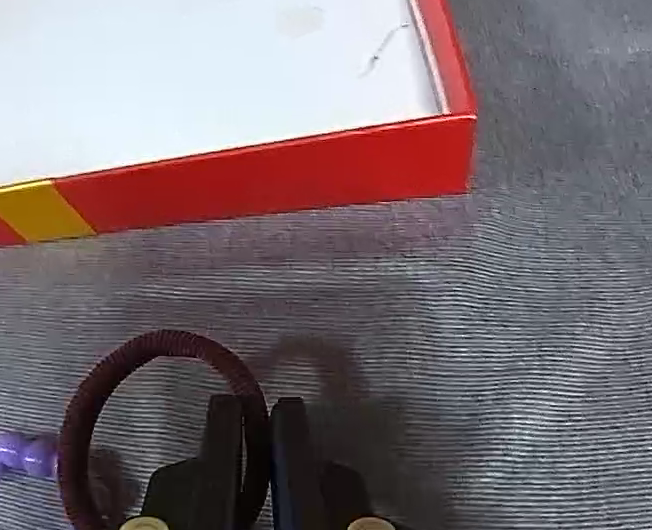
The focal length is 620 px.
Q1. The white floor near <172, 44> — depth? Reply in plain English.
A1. Around 22.7 centimetres.

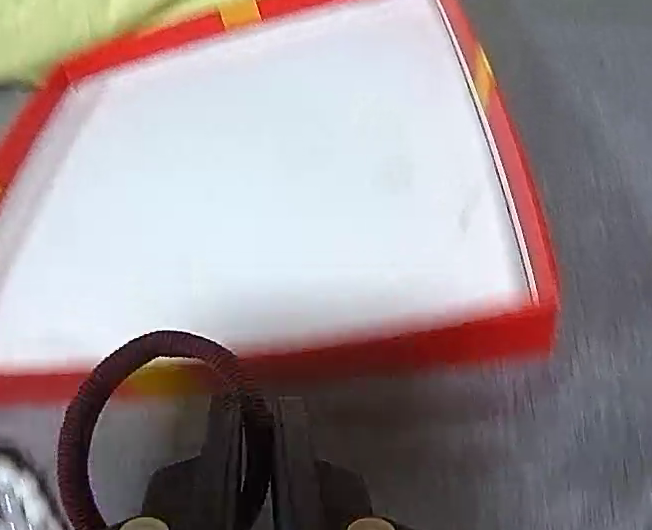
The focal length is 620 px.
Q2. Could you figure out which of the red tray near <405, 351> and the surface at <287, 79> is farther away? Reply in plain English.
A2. The surface at <287, 79> is further away.

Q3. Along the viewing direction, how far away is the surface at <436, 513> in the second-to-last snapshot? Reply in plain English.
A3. 12.5 centimetres.

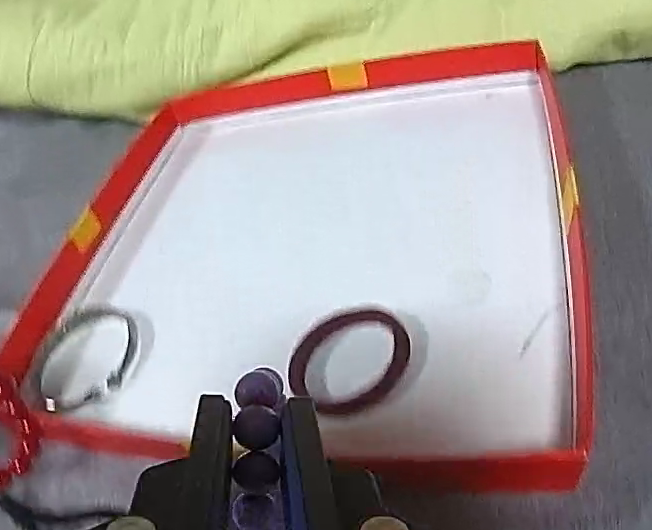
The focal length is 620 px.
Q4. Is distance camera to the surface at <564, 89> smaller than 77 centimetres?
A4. Yes.

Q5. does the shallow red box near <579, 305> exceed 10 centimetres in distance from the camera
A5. Yes.

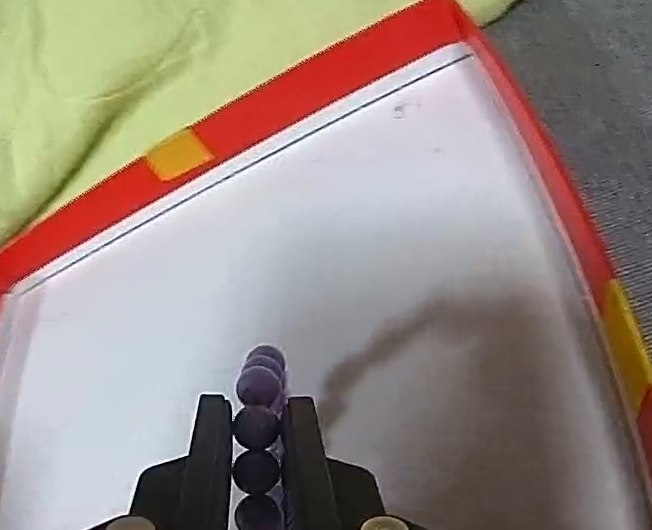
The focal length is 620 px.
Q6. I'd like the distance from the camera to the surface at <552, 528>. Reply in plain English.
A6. It's roughly 12.4 centimetres from the lens.

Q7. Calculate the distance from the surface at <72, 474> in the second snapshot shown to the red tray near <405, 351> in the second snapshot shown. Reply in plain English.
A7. The distance is about 10.0 centimetres.

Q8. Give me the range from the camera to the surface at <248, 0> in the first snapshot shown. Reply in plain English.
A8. The camera is 23.8 centimetres from the surface at <248, 0> in the first snapshot shown.

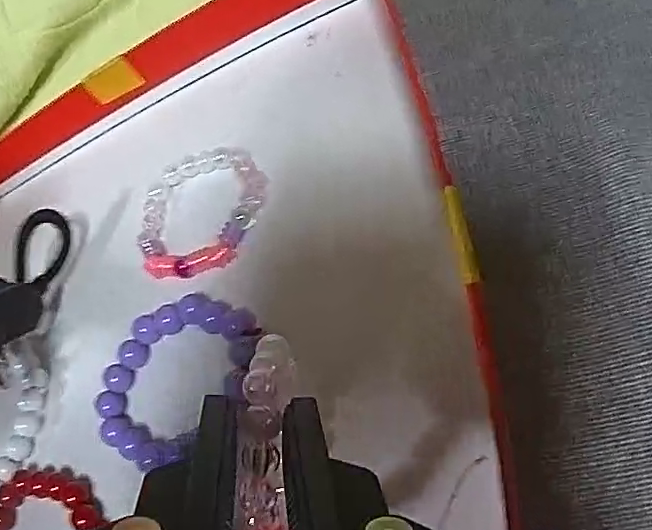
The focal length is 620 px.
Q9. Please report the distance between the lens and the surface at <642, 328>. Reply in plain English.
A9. 13.4 centimetres or so.

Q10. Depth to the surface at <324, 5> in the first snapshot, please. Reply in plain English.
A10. Depth: 22.9 centimetres.

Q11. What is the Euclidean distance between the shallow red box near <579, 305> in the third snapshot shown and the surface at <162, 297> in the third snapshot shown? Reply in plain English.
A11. approx 20.3 centimetres

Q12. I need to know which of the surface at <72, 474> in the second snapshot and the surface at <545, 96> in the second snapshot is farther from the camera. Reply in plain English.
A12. Looks like the surface at <545, 96> in the second snapshot.

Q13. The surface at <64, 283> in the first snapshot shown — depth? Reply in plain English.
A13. Estimated at 17.3 centimetres.

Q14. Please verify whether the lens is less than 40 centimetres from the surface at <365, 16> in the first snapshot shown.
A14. Yes.

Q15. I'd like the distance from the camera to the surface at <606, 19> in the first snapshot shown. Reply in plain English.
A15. Roughly 21.7 centimetres.

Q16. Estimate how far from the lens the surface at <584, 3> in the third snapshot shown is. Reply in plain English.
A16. It's 34.7 centimetres away.

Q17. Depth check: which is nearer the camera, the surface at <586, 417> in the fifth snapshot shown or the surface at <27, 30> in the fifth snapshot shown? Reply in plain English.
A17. The surface at <586, 417> in the fifth snapshot shown is closer to the camera.

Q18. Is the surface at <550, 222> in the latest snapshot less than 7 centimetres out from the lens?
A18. No.

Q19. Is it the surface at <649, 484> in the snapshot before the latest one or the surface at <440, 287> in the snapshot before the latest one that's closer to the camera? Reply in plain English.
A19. The surface at <649, 484> in the snapshot before the latest one is closer.

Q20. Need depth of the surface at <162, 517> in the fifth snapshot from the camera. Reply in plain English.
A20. Close to 8.5 centimetres.

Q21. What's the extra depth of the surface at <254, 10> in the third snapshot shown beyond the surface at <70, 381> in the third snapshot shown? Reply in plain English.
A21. Just about 14.8 centimetres.

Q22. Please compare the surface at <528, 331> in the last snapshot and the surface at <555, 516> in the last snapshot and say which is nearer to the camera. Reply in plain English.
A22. The surface at <555, 516> in the last snapshot is in front.

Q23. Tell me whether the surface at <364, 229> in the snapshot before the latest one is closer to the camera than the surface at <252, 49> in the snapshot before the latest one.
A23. Yes.

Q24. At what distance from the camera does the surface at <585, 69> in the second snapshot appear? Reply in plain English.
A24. Looks like 28.4 centimetres.

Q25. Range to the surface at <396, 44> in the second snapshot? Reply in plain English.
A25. The surface at <396, 44> in the second snapshot sits about 32.5 centimetres away.

